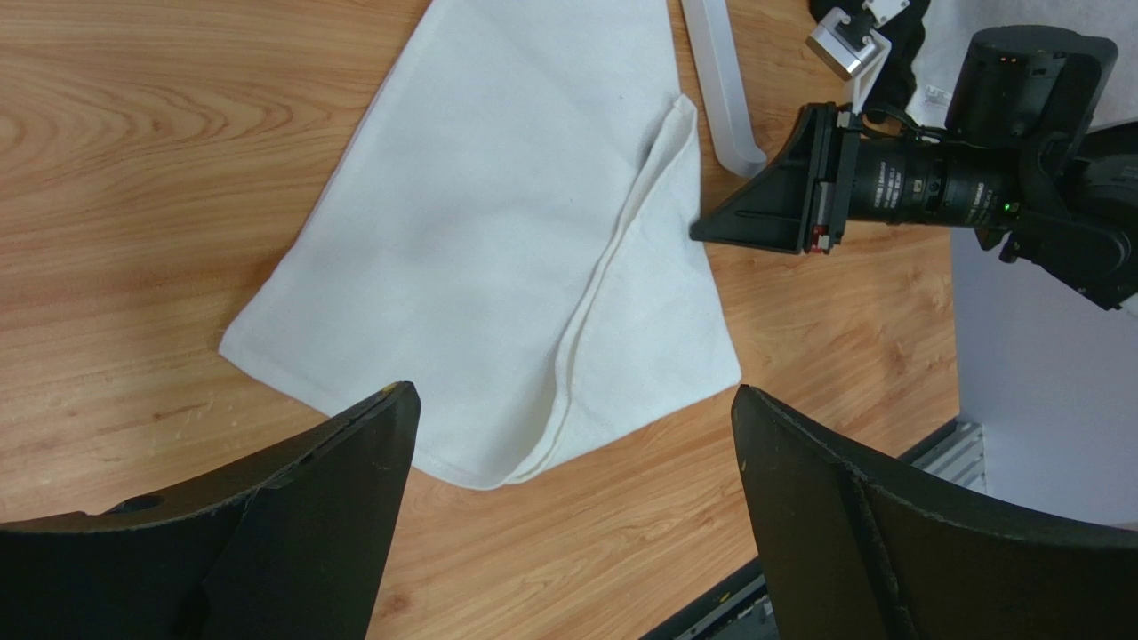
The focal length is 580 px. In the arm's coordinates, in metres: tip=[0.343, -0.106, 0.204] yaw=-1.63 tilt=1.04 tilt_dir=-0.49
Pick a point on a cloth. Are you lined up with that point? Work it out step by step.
Cloth: at (492, 276)
Where the gripper would land if it went straight down: (365, 366)
Gap right in the image ≈ 0.074 m
Gap up in the image ≈ 0.053 m
Image right, in the arm's axes = (cos(yaw), sin(yaw)) = (cos(-1.63), sin(-1.63)) = (-0.059, -0.998)
Image up, in the arm's axes = (-sin(yaw), cos(yaw)) = (0.998, -0.059)
Move = gap right × image right + gap up × image up = 0.074 × (-0.059, -0.998) + 0.053 × (0.998, -0.059) = (0.049, -0.077) m
Goal = tip + move = (0.343, -0.106) + (0.049, -0.077) = (0.392, -0.183) m
Distance to move = √(0.049² + (-0.077)²) = 0.091 m
Lined up (within 0.02 m)? 0.091 ≥ 0.02, so no
